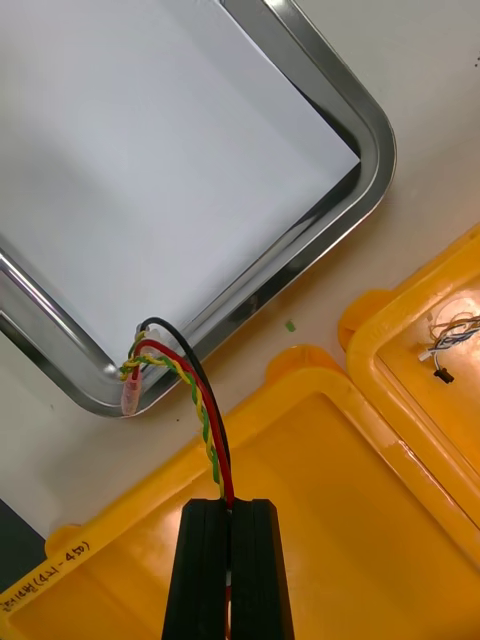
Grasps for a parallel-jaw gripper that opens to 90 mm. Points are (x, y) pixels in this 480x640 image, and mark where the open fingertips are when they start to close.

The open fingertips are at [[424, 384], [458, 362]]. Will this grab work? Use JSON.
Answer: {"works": true}

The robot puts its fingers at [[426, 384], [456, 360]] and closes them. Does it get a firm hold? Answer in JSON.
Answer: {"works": true}

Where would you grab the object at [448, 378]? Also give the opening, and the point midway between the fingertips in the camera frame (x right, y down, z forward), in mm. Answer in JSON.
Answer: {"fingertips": [[416, 386], [461, 351]], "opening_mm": 38, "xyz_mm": [144, 34, 272]}

